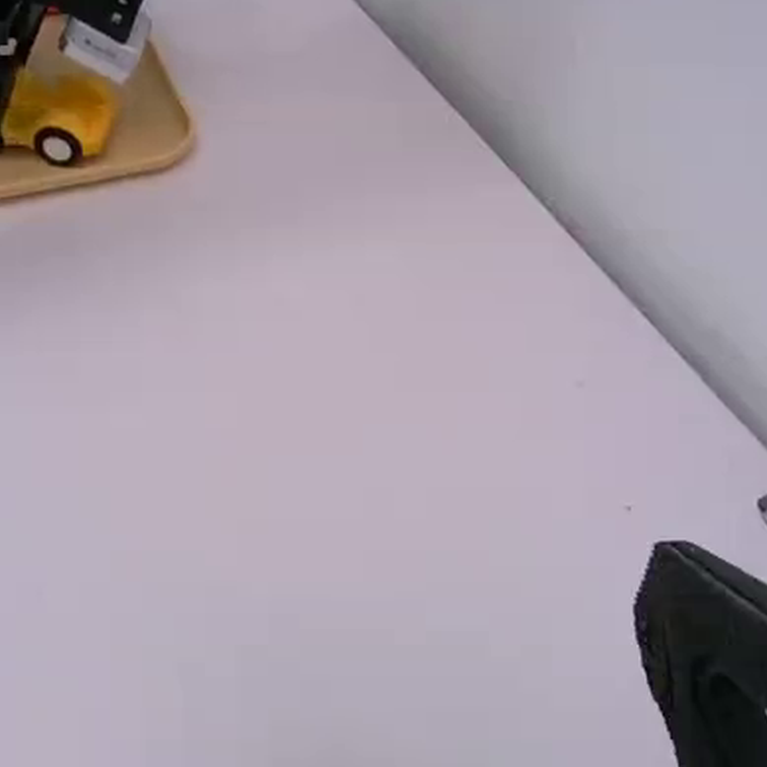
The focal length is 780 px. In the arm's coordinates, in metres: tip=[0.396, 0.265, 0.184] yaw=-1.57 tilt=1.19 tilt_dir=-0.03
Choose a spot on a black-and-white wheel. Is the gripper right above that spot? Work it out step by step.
Black-and-white wheel: at (56, 146)
Spot straight below the gripper: below the picture
Error right in the picture: about -0.115 m
Error up in the picture: about 0.336 m
Picture right, in the arm's axes = (cos(yaw), sin(yaw)) = (cos(-1.57), sin(-1.57)) = (0.001, -1.000)
Picture up, in the arm's axes = (-sin(yaw), cos(yaw)) = (1.000, 0.001)
Move = error right * picture right + error up * picture up = -0.115 * (0.001, -1.000) + 0.336 * (1.000, 0.001) = (0.336, 0.115) m
Target = tip + move = (0.396, 0.265) + (0.336, 0.115) = (0.732, 0.380) m
Distance to move = sqrt(0.336^2 + 0.115^2) = 0.355 m
Lined up (within 0.02 m)? 0.355 >= 0.02, so no
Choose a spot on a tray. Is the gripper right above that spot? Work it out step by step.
Tray: at (154, 146)
Spot straight below the gripper: below the picture
Error right in the picture: about -0.061 m
Error up in the picture: about 0.362 m
Picture right, in the arm's axes = (cos(yaw), sin(yaw)) = (cos(-1.57), sin(-1.57)) = (0.001, -1.000)
Picture up, in the arm's axes = (-sin(yaw), cos(yaw)) = (1.000, 0.001)
Move = error right * picture right + error up * picture up = -0.061 * (0.001, -1.000) + 0.362 * (1.000, 0.001) = (0.362, 0.061) m
Target = tip + move = (0.396, 0.265) + (0.362, 0.061) = (0.758, 0.326) m
Distance to move = sqrt(0.362^2 + 0.061^2) = 0.367 m
Lined up (within 0.02 m)? 0.367 >= 0.02, so no
